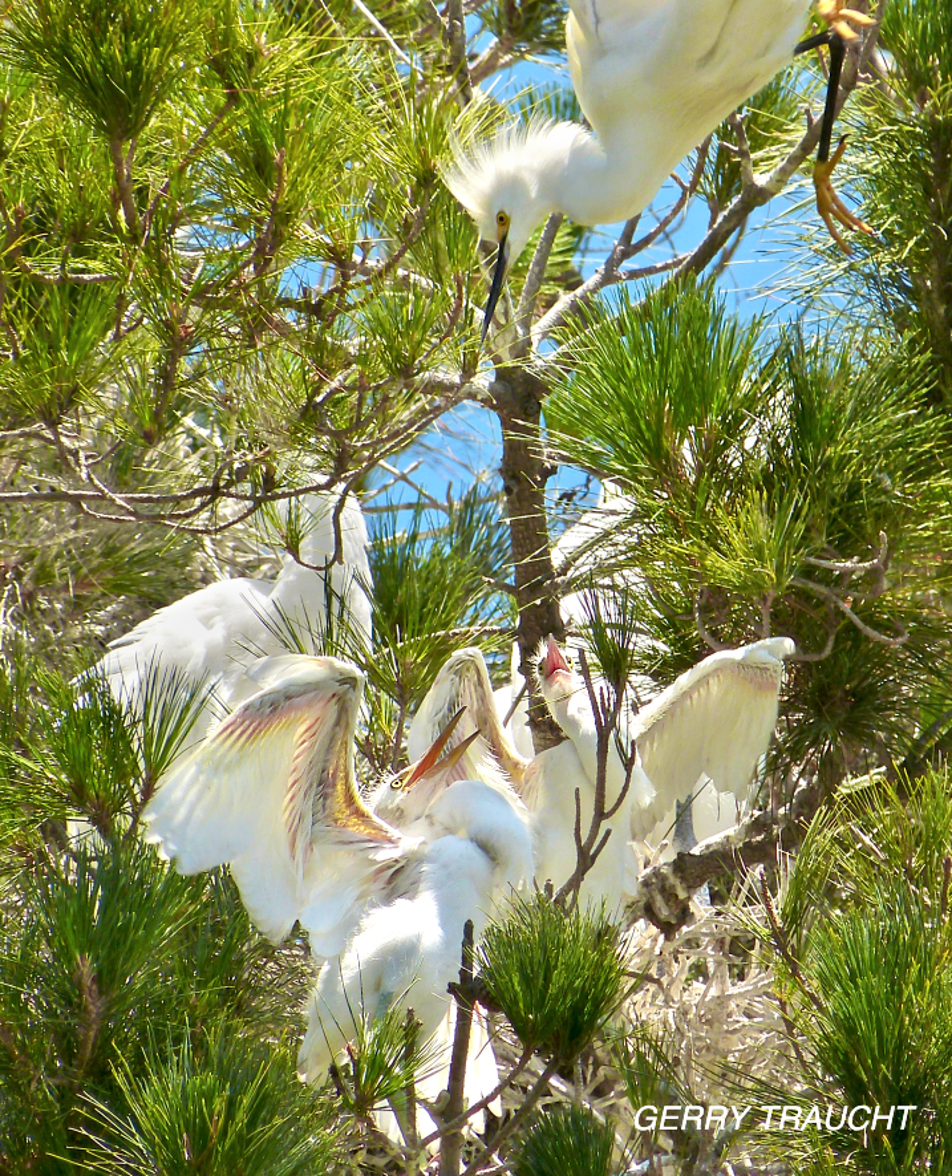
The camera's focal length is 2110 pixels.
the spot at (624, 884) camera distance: 164 centimetres
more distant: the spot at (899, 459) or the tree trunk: the tree trunk
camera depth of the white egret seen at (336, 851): 153 centimetres
